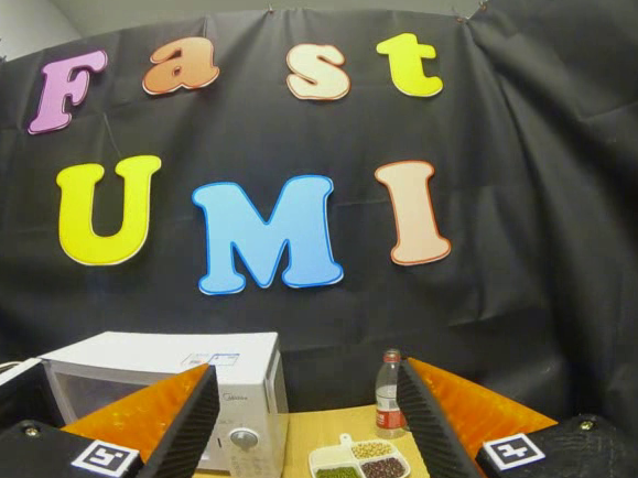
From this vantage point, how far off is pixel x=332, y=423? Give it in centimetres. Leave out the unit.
68.3
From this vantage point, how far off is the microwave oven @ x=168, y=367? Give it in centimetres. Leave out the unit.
48.2
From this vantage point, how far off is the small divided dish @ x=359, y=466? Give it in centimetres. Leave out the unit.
47.7
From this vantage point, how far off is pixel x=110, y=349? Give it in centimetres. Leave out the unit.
57.5
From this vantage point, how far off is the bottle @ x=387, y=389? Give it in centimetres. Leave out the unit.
59.6
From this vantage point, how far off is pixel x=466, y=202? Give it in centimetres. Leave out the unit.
90.1
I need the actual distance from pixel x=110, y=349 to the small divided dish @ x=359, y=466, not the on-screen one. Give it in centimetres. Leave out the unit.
51.7
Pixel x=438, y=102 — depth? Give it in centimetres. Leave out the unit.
93.4
